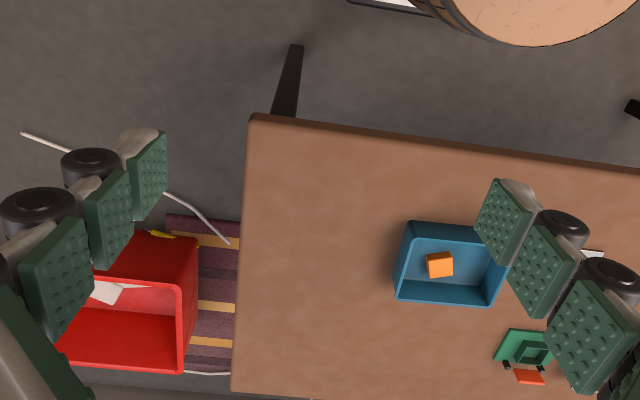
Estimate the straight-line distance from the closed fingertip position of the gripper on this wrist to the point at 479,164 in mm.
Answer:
589

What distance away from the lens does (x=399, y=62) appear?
4.488ft

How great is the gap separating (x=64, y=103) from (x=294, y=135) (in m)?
1.185

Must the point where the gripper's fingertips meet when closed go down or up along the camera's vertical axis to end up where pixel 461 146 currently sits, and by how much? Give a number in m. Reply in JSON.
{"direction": "up", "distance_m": 0.083}

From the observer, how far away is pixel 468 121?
4.845 ft

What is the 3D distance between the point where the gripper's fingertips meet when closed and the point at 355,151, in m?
0.520

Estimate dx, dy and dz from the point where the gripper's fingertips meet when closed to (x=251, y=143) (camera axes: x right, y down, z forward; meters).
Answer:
(-0.113, -0.084, 0.504)

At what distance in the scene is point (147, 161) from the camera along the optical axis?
12.6cm

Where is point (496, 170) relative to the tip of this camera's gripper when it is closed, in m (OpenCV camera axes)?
(0.291, -0.043, 0.532)

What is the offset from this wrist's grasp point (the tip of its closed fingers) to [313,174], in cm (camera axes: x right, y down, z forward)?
(-1.5, -3.6, 53.4)

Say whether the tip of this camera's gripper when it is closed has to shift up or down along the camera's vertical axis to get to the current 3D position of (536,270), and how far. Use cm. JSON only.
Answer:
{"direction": "down", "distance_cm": 2.7}

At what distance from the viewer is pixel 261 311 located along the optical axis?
33.40 inches

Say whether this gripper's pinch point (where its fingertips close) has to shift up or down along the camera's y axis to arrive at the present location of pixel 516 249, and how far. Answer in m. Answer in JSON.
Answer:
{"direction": "down", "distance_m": 0.023}

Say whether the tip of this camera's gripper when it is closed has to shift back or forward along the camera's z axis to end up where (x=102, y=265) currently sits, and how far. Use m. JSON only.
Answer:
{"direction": "back", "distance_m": 0.042}

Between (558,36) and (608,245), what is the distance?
15.83 inches

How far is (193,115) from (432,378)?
1.132 meters

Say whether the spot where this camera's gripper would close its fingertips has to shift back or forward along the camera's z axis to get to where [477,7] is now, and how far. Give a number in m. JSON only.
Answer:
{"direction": "forward", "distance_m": 0.459}

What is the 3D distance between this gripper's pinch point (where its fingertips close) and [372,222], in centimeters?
59.4

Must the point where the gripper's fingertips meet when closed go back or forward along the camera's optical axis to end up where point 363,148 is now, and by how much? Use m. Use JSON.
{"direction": "forward", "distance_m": 0.510}

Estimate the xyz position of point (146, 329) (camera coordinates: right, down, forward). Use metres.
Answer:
(-0.776, 0.580, 1.828)
